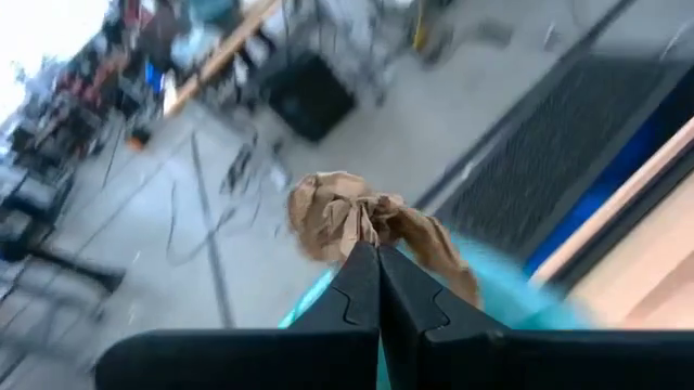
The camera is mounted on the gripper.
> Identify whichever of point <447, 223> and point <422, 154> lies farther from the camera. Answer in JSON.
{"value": "point <422, 154>"}
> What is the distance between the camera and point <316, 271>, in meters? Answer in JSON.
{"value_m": 1.8}
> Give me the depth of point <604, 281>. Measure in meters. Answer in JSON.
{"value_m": 0.4}
